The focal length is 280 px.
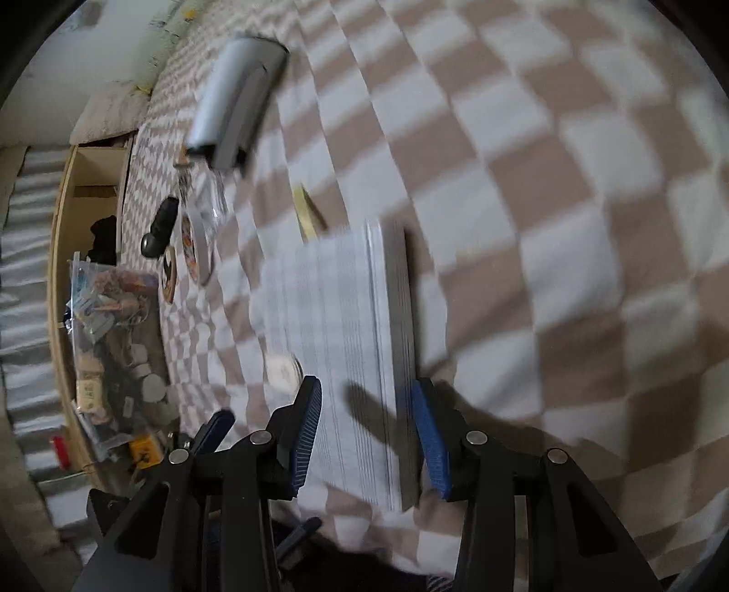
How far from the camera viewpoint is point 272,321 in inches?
6.31

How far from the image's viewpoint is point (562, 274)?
8.4cm

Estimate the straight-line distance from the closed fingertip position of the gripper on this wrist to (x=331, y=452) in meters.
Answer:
0.048

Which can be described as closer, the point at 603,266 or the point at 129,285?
the point at 603,266

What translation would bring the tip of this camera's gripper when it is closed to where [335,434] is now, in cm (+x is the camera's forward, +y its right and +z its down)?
(0.8, -1.7, 2.7)

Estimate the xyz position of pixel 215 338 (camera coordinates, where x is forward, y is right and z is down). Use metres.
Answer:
(0.262, -0.157, 0.026)

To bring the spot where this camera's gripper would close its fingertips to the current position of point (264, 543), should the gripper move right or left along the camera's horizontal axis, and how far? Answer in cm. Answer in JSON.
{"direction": "left", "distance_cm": 2.3}

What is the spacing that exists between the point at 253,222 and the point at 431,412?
190 millimetres

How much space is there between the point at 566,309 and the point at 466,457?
0.206 feet

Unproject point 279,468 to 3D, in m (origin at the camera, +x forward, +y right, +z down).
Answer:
(0.070, -0.025, 0.045)

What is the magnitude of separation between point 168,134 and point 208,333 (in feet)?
1.675

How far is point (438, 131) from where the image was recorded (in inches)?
4.28

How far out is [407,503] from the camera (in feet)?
0.383

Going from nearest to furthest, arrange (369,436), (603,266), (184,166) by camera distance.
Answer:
(603,266) < (369,436) < (184,166)

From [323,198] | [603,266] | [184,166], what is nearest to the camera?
[603,266]

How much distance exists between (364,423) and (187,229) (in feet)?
0.965

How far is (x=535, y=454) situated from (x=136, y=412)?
54.9cm

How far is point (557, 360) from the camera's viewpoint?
8.7 centimetres

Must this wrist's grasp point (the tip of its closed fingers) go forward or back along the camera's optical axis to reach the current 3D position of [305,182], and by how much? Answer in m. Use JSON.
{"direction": "forward", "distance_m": 0.034}

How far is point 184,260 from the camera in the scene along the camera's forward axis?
0.322m

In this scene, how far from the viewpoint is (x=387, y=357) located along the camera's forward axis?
115mm

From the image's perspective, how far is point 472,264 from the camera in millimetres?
107

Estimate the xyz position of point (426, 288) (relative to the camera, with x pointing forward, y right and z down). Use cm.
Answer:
(12.1, 2.6, -1.1)

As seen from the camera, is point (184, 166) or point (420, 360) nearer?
point (420, 360)

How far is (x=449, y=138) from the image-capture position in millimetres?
106

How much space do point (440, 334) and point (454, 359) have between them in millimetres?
12
